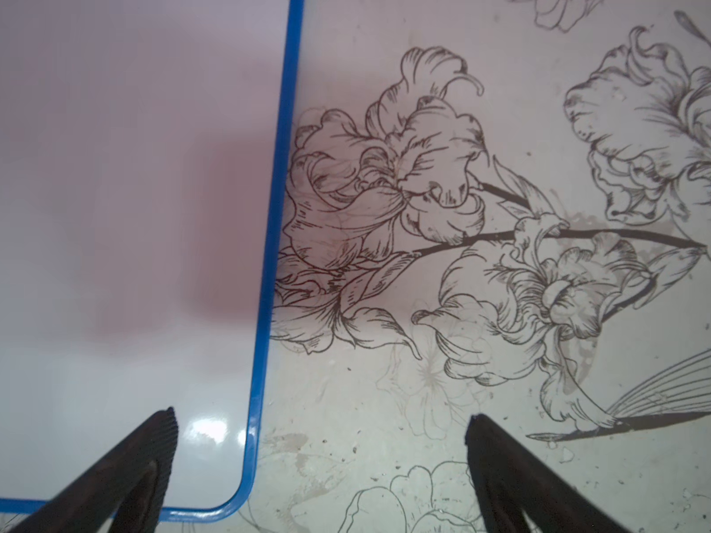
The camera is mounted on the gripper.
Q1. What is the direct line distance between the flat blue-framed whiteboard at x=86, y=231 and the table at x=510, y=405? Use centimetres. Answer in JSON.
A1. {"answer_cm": 20.5}

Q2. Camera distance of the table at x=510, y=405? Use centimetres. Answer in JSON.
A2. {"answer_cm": 15.5}

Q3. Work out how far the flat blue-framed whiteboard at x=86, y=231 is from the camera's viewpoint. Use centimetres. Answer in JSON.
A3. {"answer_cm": 11.1}

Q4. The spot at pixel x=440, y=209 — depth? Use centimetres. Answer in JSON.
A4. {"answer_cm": 13.9}

